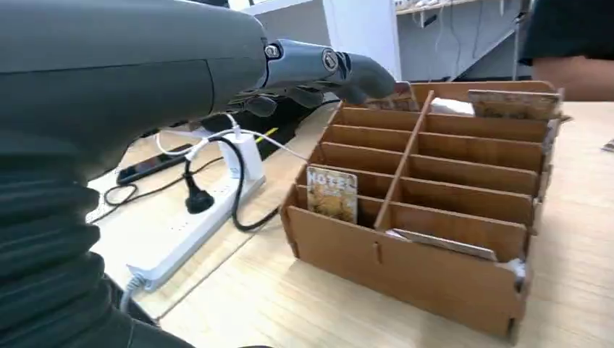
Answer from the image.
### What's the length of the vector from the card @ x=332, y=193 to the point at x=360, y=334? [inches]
4.5in

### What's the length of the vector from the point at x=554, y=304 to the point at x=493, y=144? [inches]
4.9in

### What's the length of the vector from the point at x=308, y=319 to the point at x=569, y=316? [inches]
7.5in

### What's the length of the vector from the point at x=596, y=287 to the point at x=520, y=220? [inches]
3.5in

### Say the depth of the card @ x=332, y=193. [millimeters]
270mm

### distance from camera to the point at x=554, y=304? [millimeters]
225mm

